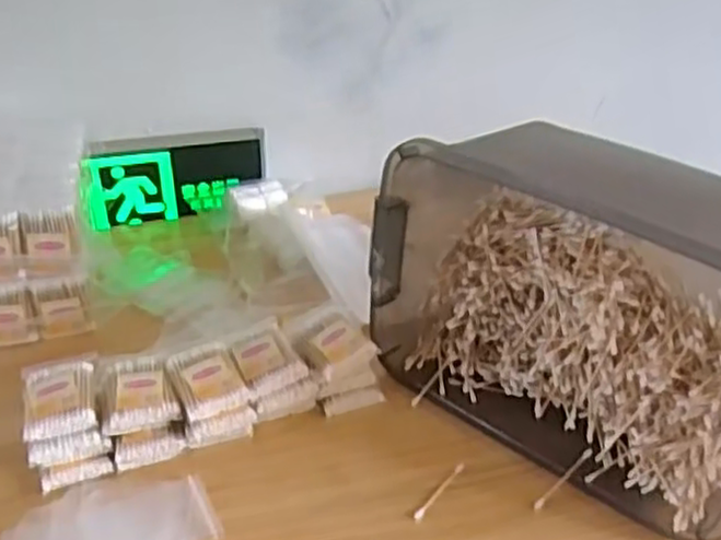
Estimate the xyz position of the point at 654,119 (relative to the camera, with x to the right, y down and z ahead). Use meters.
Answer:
(0.765, -0.391, 2.083)

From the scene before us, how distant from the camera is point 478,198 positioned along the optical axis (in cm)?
83.5

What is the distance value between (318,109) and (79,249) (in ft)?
1.242

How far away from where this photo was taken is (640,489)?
673mm

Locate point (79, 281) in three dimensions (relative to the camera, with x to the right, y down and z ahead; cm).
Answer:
(-28.8, 1.2, 82.4)

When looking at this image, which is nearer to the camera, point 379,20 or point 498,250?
point 498,250

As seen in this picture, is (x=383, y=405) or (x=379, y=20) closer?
(x=383, y=405)

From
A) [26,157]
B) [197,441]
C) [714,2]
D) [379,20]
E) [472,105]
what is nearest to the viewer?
[197,441]

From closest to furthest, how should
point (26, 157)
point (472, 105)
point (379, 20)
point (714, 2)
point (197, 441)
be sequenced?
1. point (197, 441)
2. point (26, 157)
3. point (379, 20)
4. point (714, 2)
5. point (472, 105)

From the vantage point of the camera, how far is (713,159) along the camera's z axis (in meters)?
2.038

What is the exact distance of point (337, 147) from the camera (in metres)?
1.069

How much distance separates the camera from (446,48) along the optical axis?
2.316 metres

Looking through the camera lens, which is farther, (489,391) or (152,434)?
(489,391)

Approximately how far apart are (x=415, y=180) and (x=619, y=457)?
0.342m

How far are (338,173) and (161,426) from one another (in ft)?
1.615

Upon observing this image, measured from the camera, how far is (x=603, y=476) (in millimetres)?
680

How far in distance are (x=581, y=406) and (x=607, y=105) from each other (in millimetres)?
1591

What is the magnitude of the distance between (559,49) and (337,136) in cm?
129.7

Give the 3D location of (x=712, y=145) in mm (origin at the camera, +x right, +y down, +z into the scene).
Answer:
(897, -316, 2037)

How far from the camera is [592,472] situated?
68.3 centimetres

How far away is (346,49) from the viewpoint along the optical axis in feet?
3.335

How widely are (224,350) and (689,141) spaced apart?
1697 mm

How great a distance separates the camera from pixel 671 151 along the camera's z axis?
2096 millimetres
